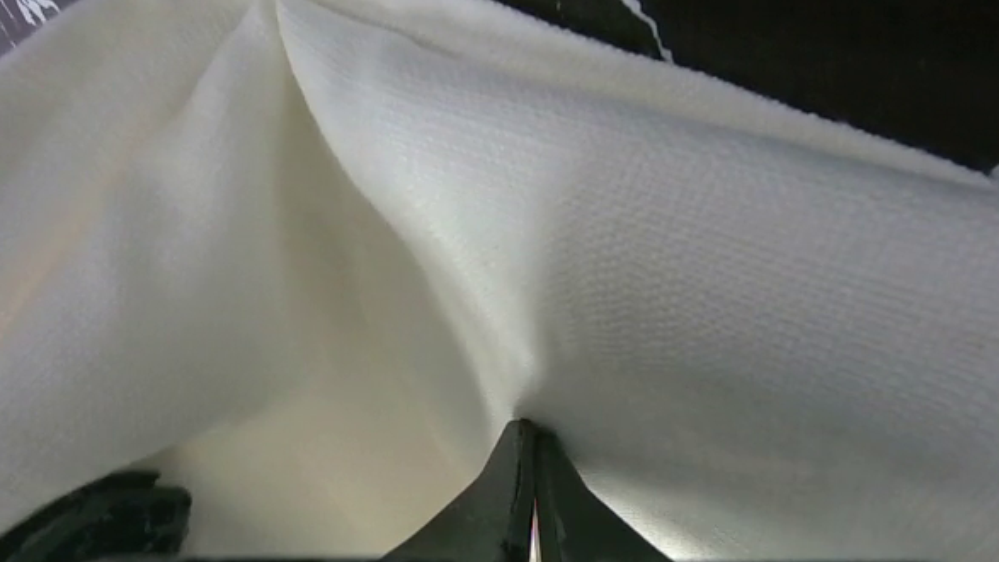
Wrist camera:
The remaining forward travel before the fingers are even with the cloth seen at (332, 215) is 0.02 meters.
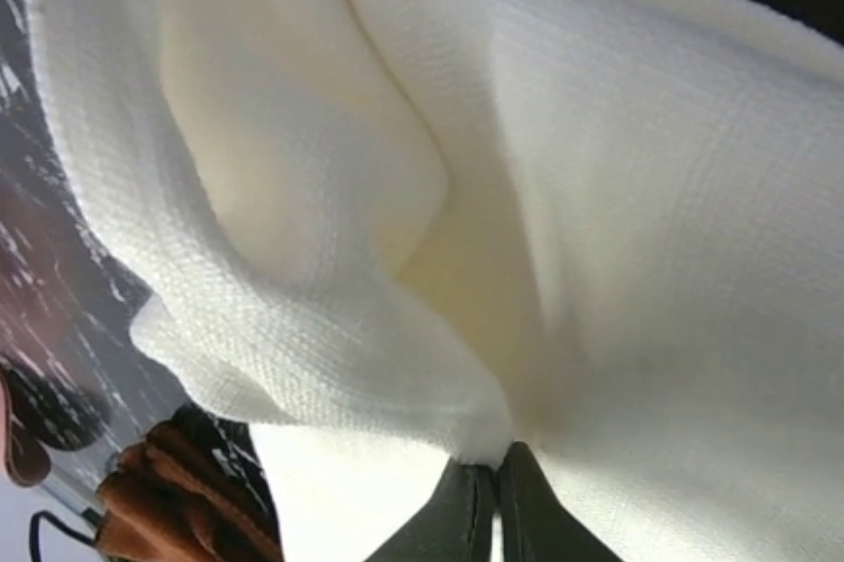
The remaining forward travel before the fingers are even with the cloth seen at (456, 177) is 0.02 meters.
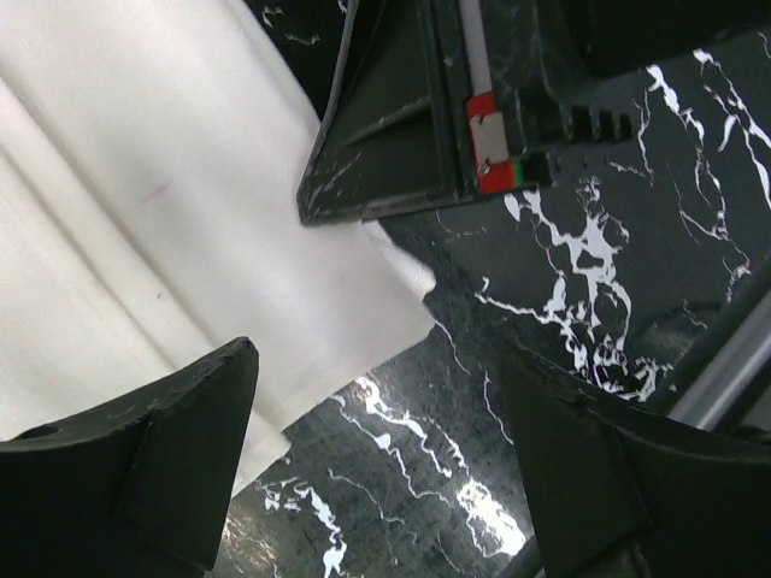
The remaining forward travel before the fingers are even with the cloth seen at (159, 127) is 0.07 meters.
